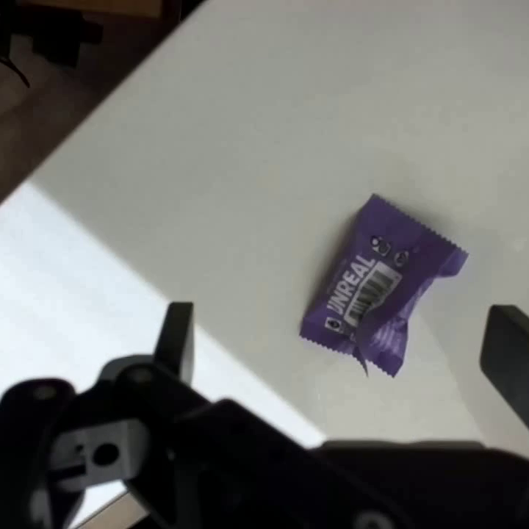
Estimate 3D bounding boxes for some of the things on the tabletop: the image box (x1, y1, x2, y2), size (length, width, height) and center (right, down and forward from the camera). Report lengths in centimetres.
- purple candy wrapper: [300, 195, 467, 376]; [7.0, 4.6, 2.4]; [5.0, 1.2, 23.9] cm

